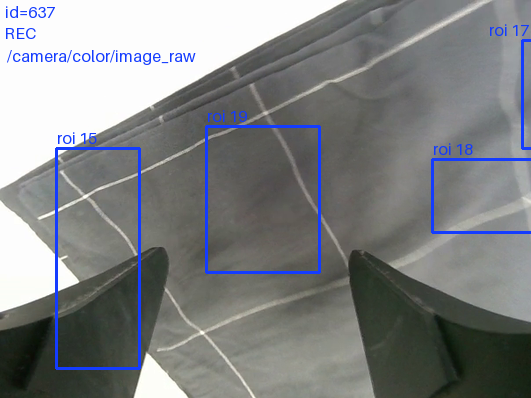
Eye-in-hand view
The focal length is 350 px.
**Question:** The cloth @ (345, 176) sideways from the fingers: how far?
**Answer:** 3.9 cm right

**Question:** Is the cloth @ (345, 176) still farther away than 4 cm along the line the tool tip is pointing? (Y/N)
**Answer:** N

